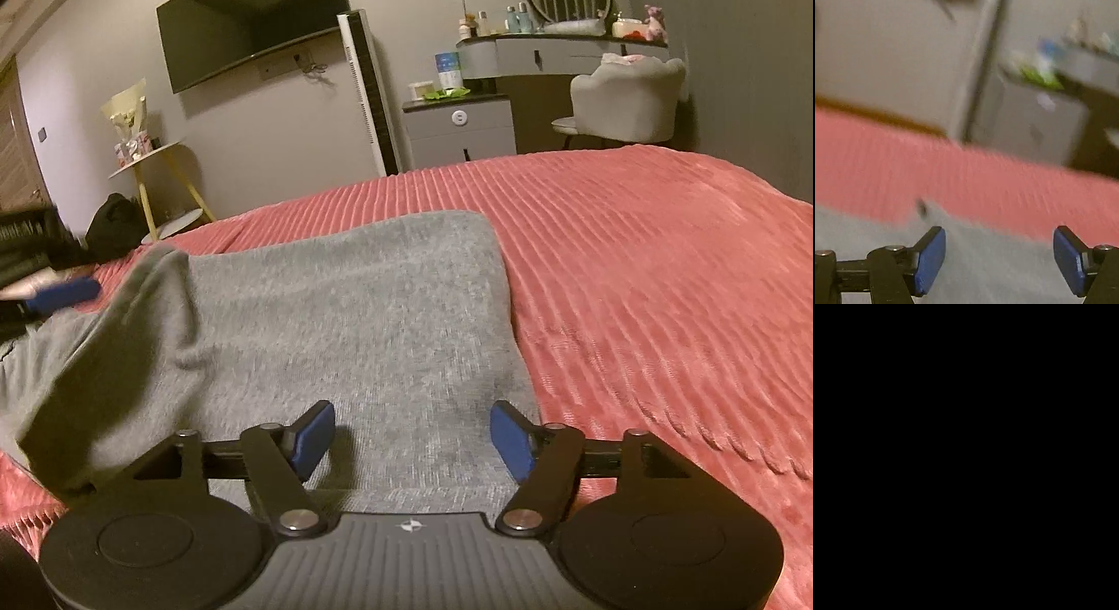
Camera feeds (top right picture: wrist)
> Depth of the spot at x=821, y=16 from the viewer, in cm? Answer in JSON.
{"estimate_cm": 177.4}
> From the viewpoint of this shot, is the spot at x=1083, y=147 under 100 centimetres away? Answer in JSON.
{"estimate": false}
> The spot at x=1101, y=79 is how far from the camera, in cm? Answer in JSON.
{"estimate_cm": 145.0}
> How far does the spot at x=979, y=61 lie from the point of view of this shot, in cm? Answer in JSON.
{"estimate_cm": 161.0}
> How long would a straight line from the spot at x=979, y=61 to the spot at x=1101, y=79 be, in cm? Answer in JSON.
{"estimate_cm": 61.7}
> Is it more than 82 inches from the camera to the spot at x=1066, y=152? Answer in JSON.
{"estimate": false}
